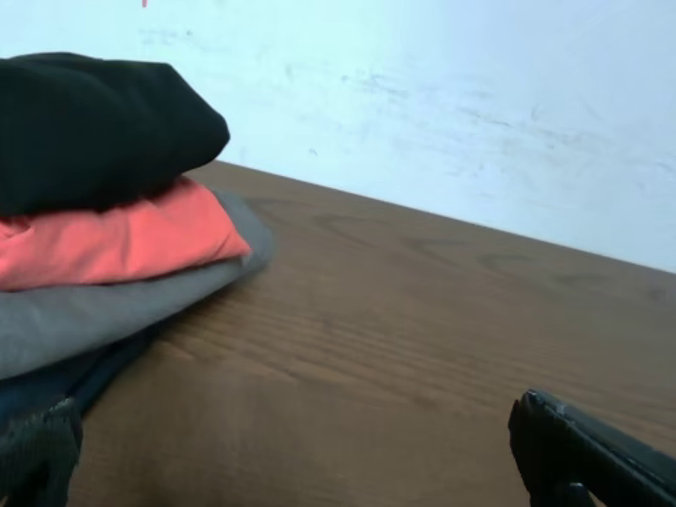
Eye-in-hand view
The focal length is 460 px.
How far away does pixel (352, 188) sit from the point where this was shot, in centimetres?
Pixel (352, 188) sits about 63.3 centimetres away.

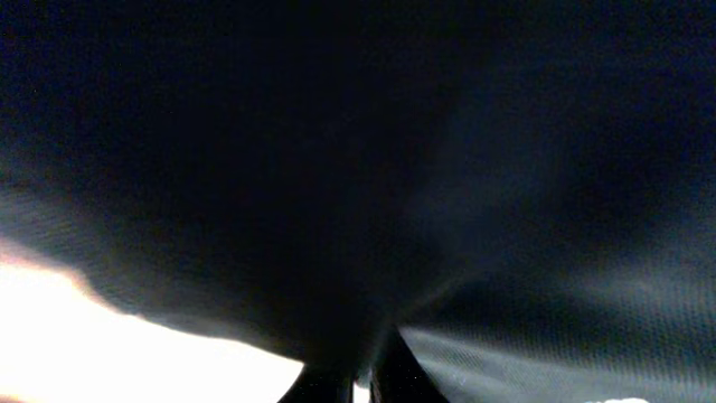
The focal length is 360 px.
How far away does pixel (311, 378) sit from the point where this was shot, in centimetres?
Pixel (311, 378) sits about 6.2 centimetres away.

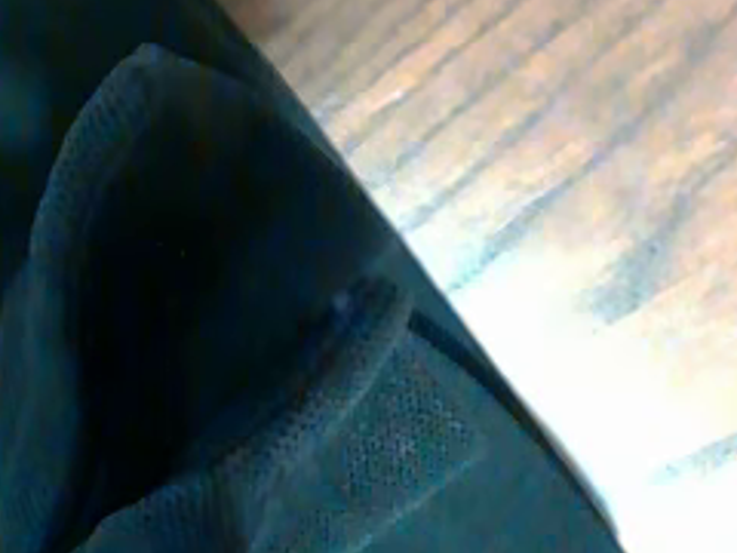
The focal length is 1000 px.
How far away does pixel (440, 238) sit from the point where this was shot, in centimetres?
Pixel (440, 238) sits about 17.9 centimetres away.

